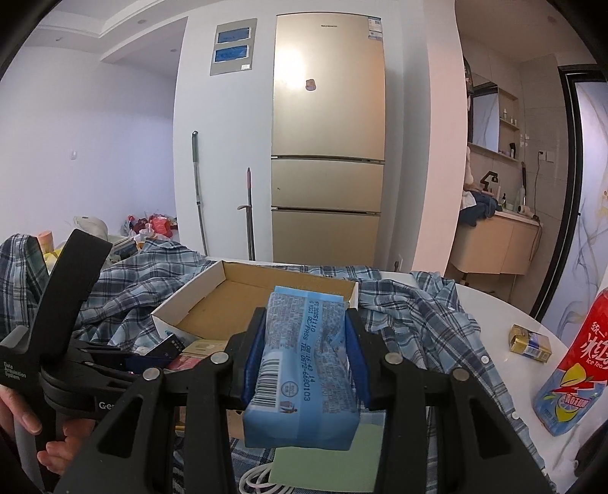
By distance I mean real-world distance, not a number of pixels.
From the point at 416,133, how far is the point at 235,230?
142.3 cm

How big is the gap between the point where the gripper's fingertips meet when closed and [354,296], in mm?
202

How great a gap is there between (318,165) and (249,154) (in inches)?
28.26

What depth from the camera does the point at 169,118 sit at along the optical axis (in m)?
2.649

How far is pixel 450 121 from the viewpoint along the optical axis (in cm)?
89.3

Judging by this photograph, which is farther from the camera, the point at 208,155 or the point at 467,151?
the point at 208,155

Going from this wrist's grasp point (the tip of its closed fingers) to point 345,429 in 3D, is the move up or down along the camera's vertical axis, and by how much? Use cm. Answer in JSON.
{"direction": "down", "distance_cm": 2.6}

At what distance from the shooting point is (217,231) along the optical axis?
1.741 meters

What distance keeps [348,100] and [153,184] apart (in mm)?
2983

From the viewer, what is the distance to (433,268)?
1.224m

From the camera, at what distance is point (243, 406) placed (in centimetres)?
6.2

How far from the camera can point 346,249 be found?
3.741ft

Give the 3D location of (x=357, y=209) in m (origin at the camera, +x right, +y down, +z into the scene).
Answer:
(0.256, -0.207, 1.063)

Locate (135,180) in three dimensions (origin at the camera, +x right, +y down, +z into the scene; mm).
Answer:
(-2223, -975, 2408)

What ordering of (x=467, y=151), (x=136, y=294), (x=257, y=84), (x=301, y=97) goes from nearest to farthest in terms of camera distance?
(x=136, y=294), (x=301, y=97), (x=467, y=151), (x=257, y=84)

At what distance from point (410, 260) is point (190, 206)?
163.4cm

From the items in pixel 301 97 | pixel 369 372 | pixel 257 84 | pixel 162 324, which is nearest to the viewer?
pixel 369 372

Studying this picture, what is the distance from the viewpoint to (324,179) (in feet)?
3.370

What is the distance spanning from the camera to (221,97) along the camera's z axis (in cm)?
133.4

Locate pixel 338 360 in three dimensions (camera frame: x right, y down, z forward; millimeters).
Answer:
(15, 45, 90)

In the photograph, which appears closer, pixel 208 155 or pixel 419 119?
pixel 419 119

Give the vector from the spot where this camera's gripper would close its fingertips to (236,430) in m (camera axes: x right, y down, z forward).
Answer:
(-0.054, 0.104, 0.012)

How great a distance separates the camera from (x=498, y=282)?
1.641 m

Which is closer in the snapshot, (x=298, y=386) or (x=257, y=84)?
(x=298, y=386)

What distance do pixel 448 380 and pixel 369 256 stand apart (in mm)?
1116

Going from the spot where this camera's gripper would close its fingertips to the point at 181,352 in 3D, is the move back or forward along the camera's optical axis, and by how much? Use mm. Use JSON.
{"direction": "forward", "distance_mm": 82}

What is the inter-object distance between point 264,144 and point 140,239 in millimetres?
1886
